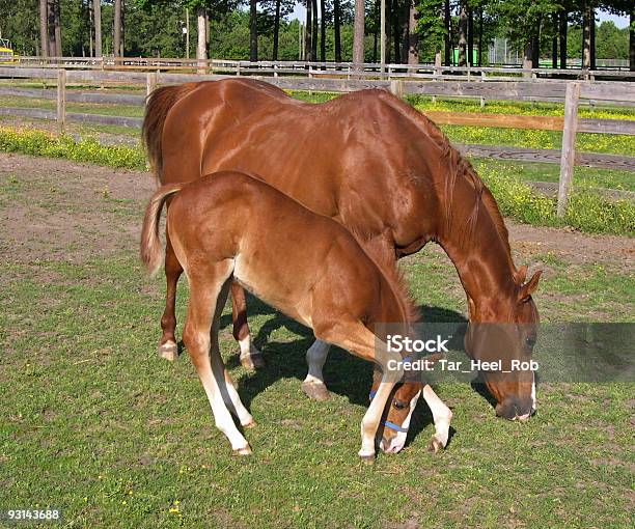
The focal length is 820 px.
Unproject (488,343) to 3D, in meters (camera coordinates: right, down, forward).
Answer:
(0.97, 0.45, 4.69)

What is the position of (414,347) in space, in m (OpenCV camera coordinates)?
(0.50, 0.43, 4.20)

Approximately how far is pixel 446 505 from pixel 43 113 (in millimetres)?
15235

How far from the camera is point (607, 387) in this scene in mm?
5250

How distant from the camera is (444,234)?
492cm

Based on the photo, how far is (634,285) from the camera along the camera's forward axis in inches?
295

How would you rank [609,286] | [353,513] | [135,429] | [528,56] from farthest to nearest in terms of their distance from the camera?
[528,56] > [609,286] > [135,429] > [353,513]

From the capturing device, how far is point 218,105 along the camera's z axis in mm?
6496

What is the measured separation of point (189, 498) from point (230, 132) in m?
3.18

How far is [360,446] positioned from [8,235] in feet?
19.4

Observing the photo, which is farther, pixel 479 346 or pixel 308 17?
pixel 308 17

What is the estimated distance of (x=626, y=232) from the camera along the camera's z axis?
941 cm

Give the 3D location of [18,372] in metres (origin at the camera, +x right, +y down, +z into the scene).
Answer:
(-1.89, 0.69, 5.21)

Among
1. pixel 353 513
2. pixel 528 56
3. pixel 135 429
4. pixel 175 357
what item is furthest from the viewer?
pixel 528 56

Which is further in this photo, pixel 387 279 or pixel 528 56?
pixel 528 56

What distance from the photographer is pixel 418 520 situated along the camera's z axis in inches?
146

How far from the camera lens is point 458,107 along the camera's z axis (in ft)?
77.3

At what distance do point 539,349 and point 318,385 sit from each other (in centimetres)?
183

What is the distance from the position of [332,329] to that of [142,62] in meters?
42.0

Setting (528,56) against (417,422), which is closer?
(417,422)

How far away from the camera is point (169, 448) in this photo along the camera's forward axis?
14.1 ft

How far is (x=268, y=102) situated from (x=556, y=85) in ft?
22.9

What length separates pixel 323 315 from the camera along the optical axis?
13.6 feet
